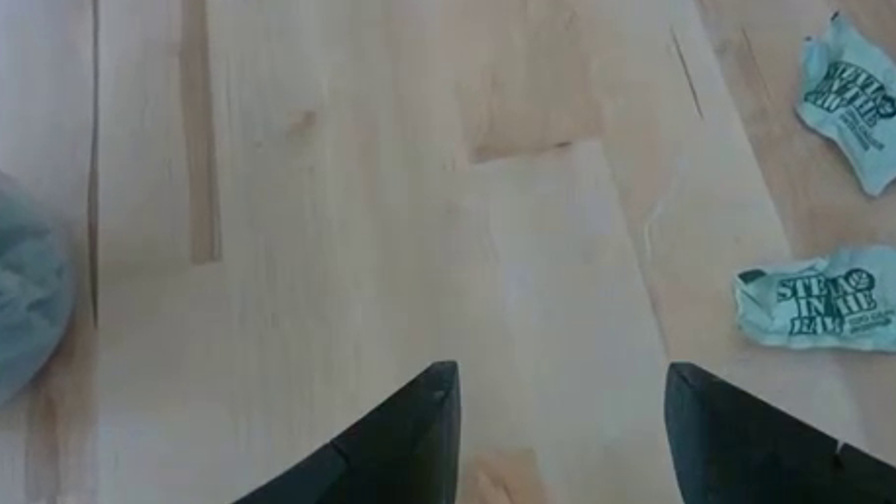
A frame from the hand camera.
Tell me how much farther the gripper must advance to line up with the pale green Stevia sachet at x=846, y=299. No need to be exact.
0.07 meters
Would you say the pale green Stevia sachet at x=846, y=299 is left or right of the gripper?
Right
